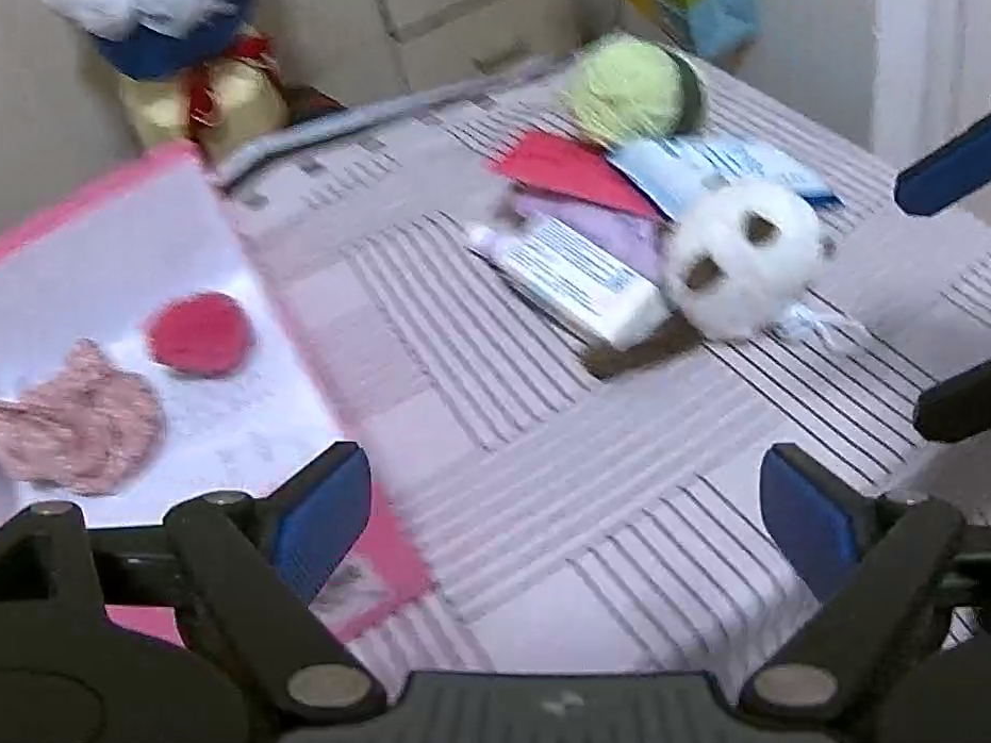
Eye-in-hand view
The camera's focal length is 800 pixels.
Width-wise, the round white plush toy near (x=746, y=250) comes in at 8 centimetres.
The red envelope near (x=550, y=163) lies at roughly 49 centimetres from the camera.
